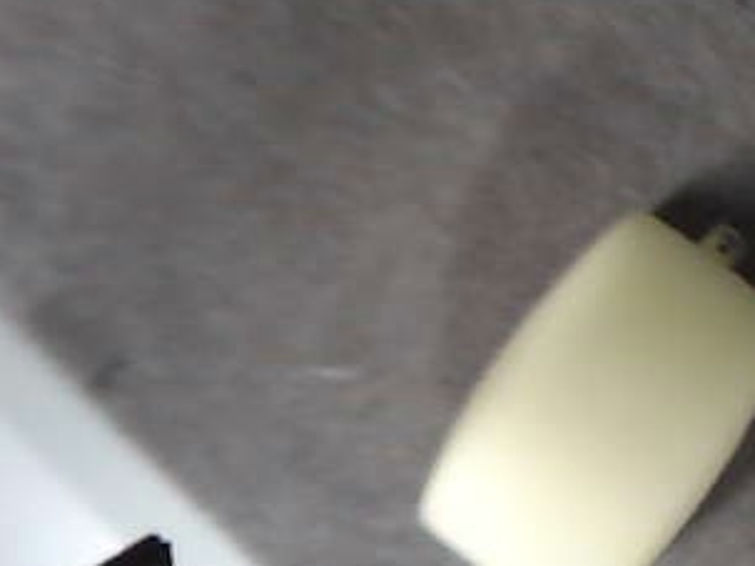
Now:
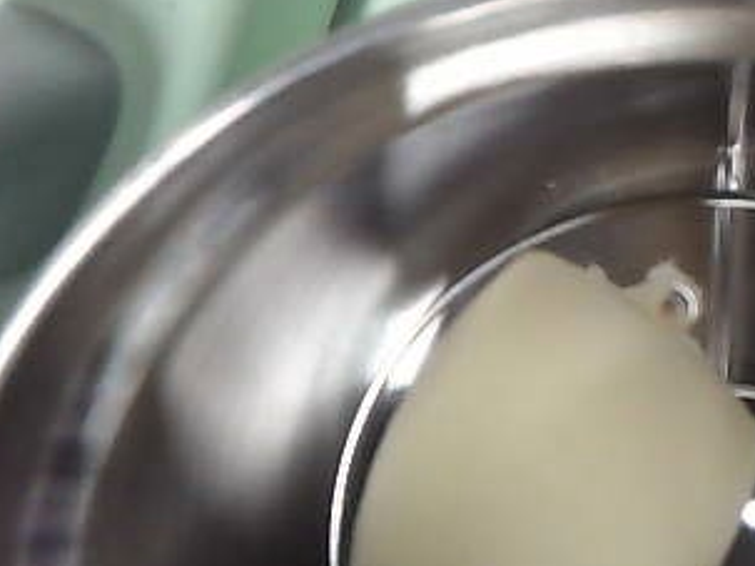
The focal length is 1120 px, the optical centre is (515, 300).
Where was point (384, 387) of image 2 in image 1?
out of view
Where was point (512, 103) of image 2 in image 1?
out of view
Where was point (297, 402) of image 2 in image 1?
out of view
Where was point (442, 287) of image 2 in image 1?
out of view
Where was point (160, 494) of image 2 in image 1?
out of view
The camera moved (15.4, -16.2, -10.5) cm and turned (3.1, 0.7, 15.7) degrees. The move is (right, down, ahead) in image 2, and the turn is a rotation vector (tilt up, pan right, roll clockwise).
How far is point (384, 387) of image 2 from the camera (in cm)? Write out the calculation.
In image 1: out of view, so can't triangulate
Depth by eye ≈ 15.8 cm
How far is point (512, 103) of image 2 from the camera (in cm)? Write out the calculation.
In image 1: out of view, so can't triangulate
Depth by eye ≈ 13.4 cm
